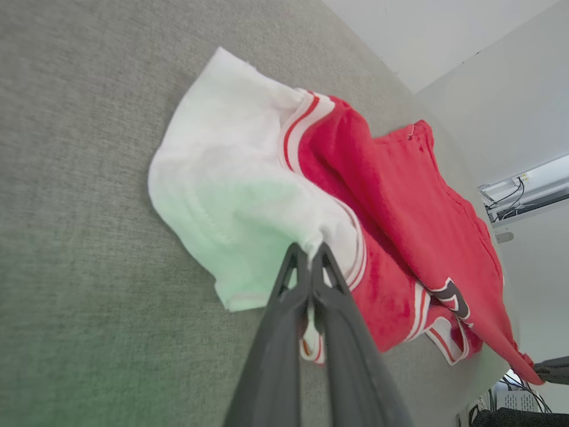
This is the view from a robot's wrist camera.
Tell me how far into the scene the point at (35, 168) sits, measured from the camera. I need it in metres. The point at (35, 168) has a depth from the camera of 0.111 m.
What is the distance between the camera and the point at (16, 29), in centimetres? The point at (16, 29) has a depth from the camera of 11.9 cm.
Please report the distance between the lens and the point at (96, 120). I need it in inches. The camera is separated from the point at (96, 120) by 5.0 in.
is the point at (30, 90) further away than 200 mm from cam No
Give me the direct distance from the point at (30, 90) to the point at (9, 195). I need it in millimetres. The point at (9, 195) lies at a distance from the point at (30, 90) of about 43 mm.
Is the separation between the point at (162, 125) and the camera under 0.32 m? Yes
